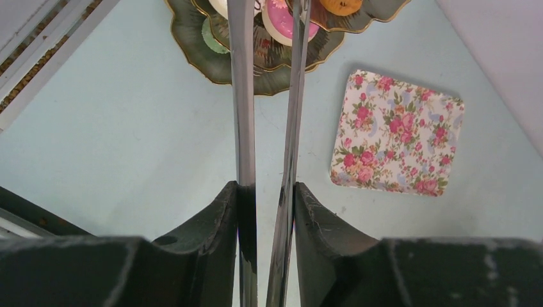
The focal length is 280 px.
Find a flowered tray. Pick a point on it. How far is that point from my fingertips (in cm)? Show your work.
Where the fingertips would meet: pixel (268, 186), depth ≈ 14.9 cm
Flowered tray: pixel (400, 121), depth ≈ 54.7 cm
Ahead = object depth − fingertip depth = 54.7 − 14.9 = 39.8 cm
Right of the fingertips ≈ 25.6 cm
Down from the fingertips ≈ -8.4 cm
Distance = √(ahead² + right² + down²) = √(39.8² + 25.6² + (-8.4)²) = 48.1 cm
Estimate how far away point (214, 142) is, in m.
0.443
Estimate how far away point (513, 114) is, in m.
0.653
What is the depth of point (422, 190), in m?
0.592
